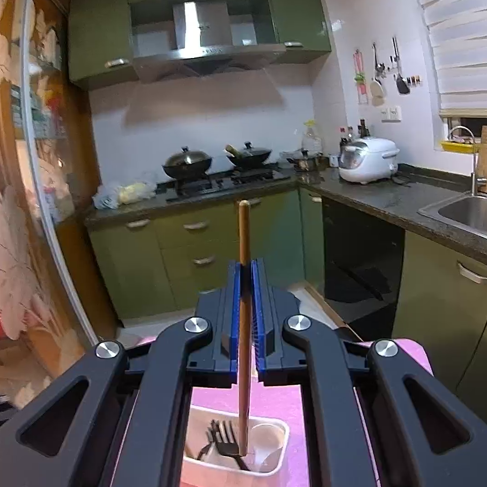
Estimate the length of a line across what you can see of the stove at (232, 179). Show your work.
True size: about 81.0 cm
Edge pixels: (157, 194), (279, 171)
Apparent size = sqrt((279 - 157)^2 + (194 - 171)^2) = 124 px
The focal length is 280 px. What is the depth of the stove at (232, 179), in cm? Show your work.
Distance = focal length * true size / apparent size = 280 * 81.0 / 124 = 182.9 cm
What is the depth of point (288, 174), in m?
1.801
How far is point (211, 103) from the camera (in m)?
1.985
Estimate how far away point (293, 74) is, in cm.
209.3
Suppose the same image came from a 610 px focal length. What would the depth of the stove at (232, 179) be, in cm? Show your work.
Distance = focal length * true size / apparent size = 610 * 81.0 / 124 = 398.5 cm
